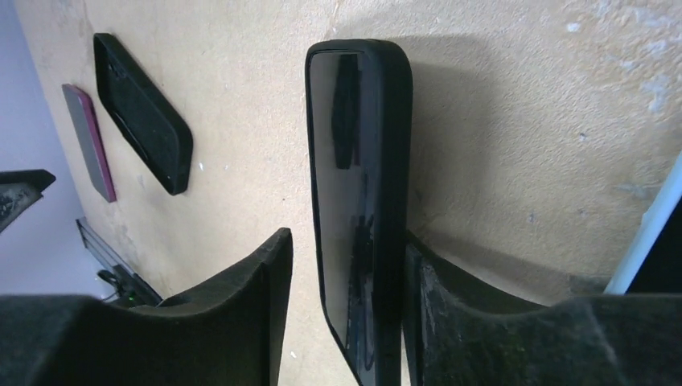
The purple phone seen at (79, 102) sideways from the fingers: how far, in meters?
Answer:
left by 0.310 m
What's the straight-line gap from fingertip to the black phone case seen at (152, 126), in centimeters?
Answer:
approximately 23.9 cm
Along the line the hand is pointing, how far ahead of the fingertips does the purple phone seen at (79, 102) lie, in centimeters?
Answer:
approximately 25.6 cm
